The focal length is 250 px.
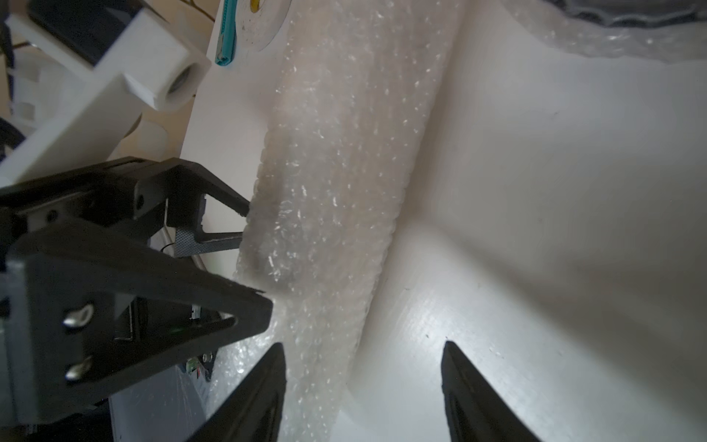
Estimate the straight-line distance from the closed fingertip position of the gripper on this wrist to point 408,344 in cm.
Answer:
9.2

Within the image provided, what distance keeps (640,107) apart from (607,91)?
15 mm

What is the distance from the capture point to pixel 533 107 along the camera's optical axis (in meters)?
0.139

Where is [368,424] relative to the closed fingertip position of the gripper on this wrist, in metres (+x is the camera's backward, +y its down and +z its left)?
(-0.093, 0.096, -0.008)

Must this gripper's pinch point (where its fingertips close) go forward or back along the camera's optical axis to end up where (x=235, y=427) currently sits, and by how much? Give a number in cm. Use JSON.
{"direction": "back", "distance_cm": 3.4}

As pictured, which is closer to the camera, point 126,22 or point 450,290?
point 126,22

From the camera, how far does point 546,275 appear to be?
0.433ft

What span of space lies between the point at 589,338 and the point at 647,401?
2.8cm

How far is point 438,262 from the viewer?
0.165 m

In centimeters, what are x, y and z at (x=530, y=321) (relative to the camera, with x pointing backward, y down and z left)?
(-13.5, 5.3, -9.4)

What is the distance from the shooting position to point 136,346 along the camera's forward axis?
0.117m

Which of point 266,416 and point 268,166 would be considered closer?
point 266,416

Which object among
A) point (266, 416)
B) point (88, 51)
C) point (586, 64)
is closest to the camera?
point (266, 416)

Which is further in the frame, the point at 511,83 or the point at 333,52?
the point at 511,83

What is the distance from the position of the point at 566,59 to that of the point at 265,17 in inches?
12.75

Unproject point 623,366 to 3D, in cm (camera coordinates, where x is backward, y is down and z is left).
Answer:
(-11.4, 6.4, -12.2)

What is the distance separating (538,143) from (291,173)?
136 millimetres

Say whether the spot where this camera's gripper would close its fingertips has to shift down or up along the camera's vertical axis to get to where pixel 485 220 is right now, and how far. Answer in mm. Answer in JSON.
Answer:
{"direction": "up", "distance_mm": 49}

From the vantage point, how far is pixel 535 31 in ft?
0.454

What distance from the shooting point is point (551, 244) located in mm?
131

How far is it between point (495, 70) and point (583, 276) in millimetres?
117

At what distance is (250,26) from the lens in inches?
12.73

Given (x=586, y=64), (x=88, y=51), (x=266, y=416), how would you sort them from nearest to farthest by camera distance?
(x=266, y=416), (x=88, y=51), (x=586, y=64)

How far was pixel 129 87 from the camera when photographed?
0.367 feet

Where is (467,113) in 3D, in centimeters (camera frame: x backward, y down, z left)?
(-15.9, -6.2, -7.1)

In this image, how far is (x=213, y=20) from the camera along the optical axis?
0.458 meters

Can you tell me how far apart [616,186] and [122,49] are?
0.756 feet
